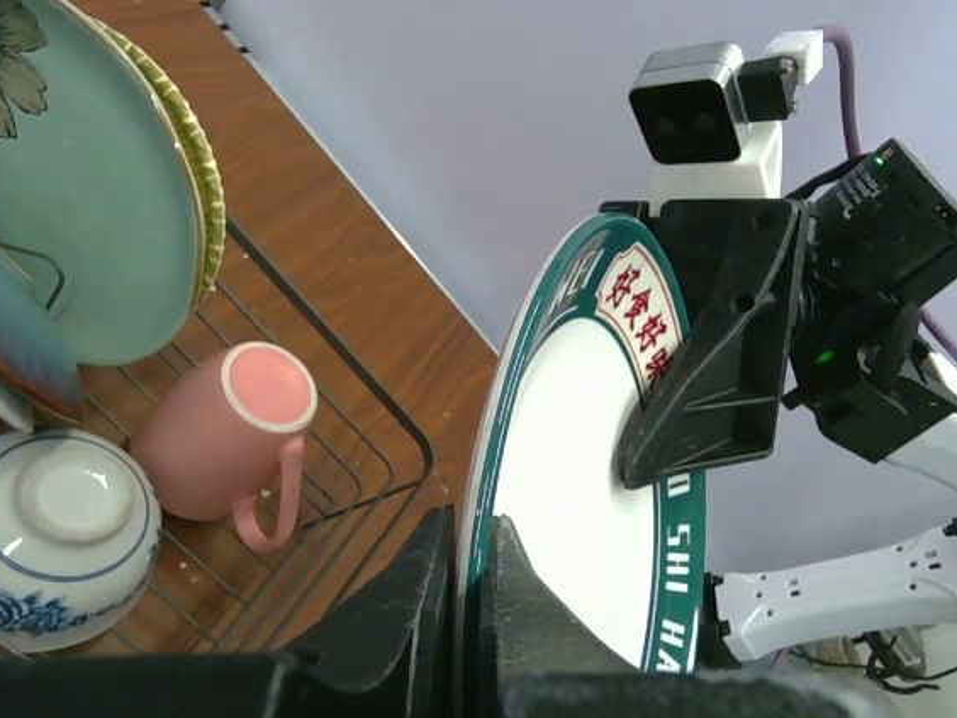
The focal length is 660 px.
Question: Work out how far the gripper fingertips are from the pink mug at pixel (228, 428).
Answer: About 25.0 centimetres

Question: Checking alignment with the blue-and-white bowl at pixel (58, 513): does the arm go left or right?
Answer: Left

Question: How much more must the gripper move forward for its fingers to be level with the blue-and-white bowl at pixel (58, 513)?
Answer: About 8.7 centimetres

